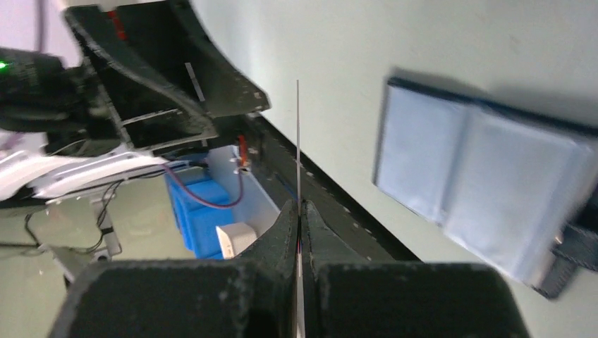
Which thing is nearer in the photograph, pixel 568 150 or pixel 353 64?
pixel 568 150

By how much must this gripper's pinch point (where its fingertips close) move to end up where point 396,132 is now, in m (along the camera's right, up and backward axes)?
(0.077, 0.047, -0.093)

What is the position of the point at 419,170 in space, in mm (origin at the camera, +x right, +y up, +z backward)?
(91, 0, -233)

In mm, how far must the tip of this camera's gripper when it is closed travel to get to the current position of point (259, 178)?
404

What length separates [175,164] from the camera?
2.843ft

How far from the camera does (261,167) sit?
523 mm

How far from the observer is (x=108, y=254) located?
0.868m

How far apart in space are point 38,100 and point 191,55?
0.128 meters

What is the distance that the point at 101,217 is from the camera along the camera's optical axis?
83.2 centimetres

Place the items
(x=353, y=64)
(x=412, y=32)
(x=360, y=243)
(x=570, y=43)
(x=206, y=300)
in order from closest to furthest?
(x=206, y=300), (x=570, y=43), (x=412, y=32), (x=353, y=64), (x=360, y=243)

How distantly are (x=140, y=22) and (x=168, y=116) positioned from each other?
85 millimetres

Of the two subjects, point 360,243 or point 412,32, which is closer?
point 412,32

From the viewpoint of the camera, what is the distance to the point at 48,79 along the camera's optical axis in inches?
9.67

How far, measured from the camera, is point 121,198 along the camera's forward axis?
0.860 metres

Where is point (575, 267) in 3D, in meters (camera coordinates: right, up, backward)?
(0.150, -0.053, -0.164)

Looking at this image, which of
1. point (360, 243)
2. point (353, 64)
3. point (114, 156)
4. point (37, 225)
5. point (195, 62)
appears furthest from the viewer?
point (37, 225)

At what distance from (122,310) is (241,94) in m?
0.221

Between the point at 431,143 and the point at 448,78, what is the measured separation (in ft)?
0.149

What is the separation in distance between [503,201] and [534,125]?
47 mm

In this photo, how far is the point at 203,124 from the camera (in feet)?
0.652

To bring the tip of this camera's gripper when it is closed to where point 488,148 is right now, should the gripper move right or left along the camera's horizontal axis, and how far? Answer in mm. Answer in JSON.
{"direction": "right", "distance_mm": 114}

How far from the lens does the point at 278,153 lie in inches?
18.15

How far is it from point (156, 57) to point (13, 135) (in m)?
0.250

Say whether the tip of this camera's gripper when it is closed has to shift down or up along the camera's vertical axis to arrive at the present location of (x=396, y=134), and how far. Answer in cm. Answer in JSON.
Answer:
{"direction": "up", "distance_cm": 4.6}

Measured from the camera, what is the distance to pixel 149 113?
21.7 centimetres

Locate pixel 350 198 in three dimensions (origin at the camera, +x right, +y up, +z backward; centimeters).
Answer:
(5.5, -3.2, -34.0)

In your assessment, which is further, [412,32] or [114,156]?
[114,156]
